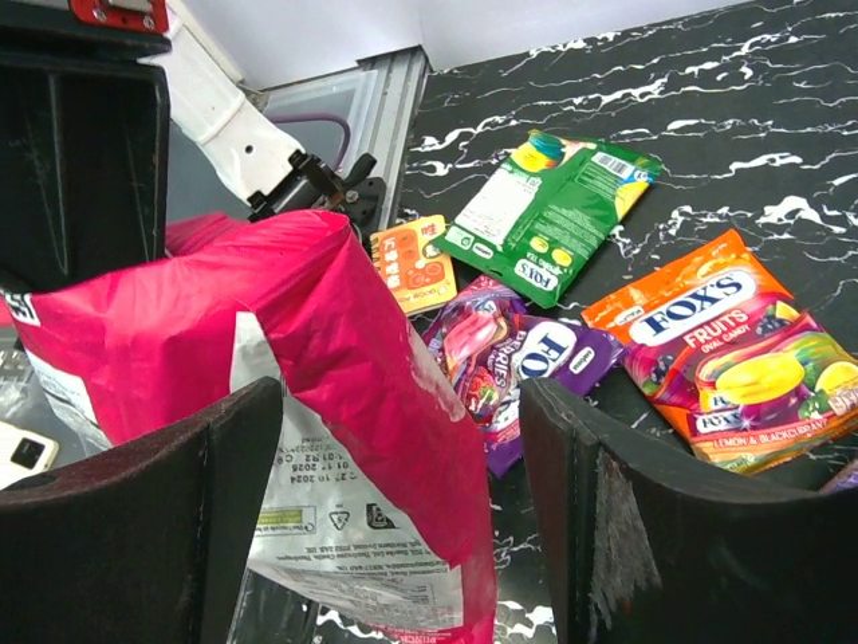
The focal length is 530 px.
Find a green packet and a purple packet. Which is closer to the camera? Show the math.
Green packet: at (550, 207), depth ≈ 47.1 cm
Purple packet: at (487, 345), depth ≈ 42.5 cm
Depths: 42.5 < 47.1
Closer: purple packet
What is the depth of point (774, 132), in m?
0.450
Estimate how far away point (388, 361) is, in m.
0.135
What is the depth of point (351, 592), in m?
0.172
